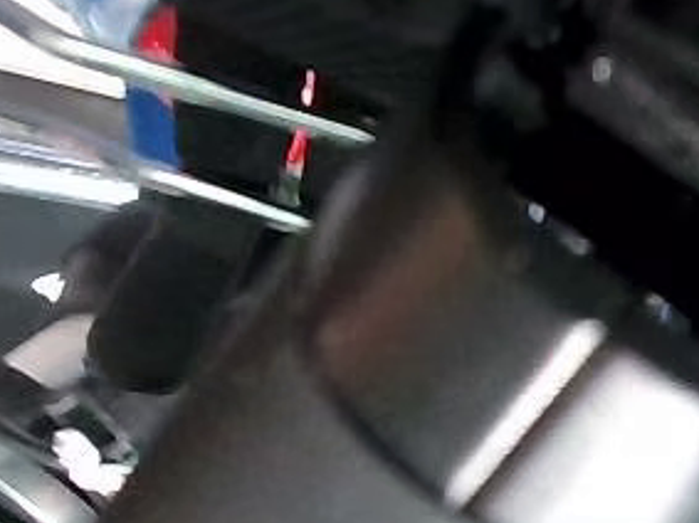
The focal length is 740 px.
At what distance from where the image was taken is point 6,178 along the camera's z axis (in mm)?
716

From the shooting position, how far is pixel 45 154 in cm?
73.5

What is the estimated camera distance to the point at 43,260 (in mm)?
773

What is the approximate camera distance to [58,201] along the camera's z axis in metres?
0.727

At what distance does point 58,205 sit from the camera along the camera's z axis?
73.2 cm
